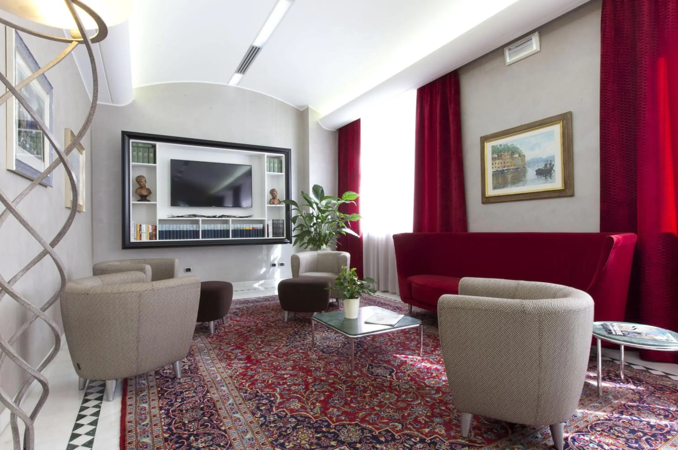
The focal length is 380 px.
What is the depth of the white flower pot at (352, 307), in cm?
281.6
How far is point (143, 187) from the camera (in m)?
5.27
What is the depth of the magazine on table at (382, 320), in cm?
274.6
